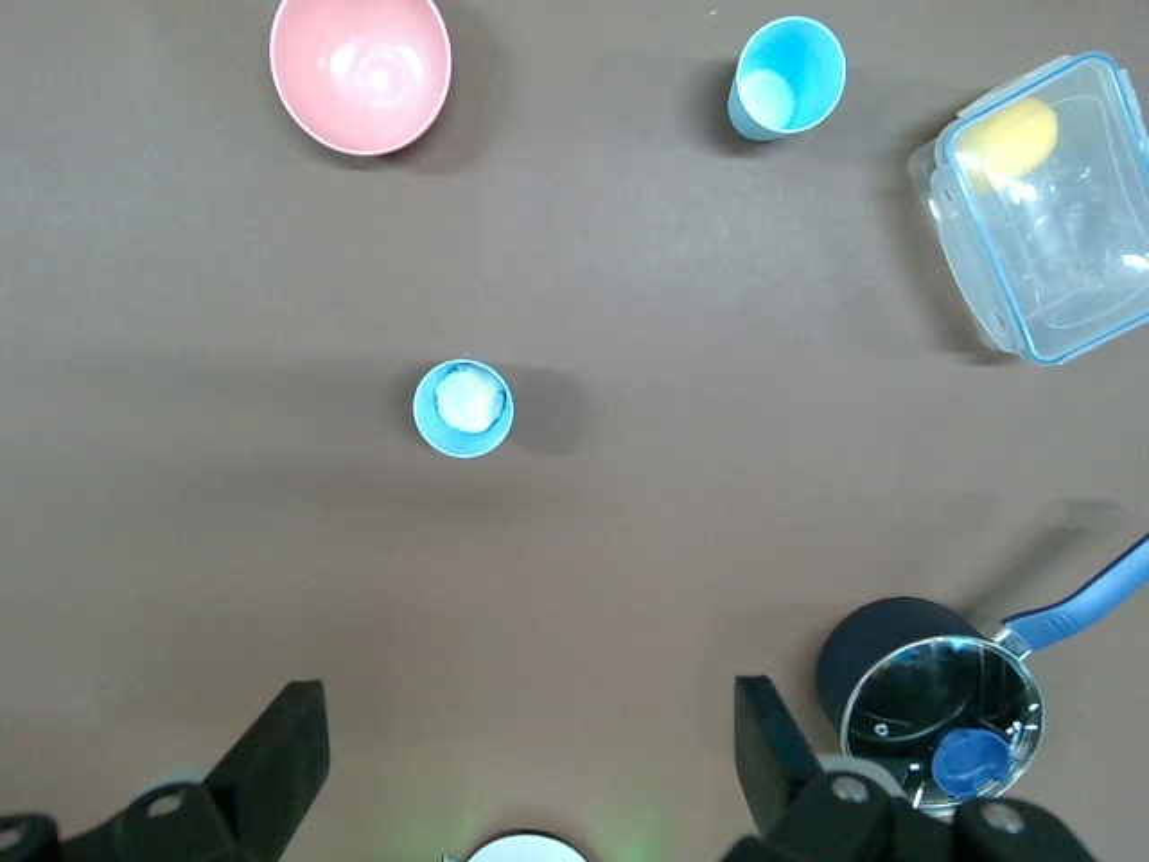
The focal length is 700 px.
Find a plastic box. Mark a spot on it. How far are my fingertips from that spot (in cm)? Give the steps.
Where the fingertips would meet: pixel (532, 686), depth ≈ 16.4 cm
Plastic box: pixel (1060, 225), depth ≈ 52.9 cm
Forward = object depth - fingertip depth = 52.9 - 16.4 = 36.5 cm
Right of the fingertips ≈ 38.1 cm
Down from the fingertips ≈ -22.0 cm
Total distance = sqrt(forward^2 + right^2 + down^2) = sqrt(36.5^2 + 38.1^2 + (-22.0)^2) = 57.2 cm
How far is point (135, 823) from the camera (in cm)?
10.0
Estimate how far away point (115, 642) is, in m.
0.67
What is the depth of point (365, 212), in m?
0.58
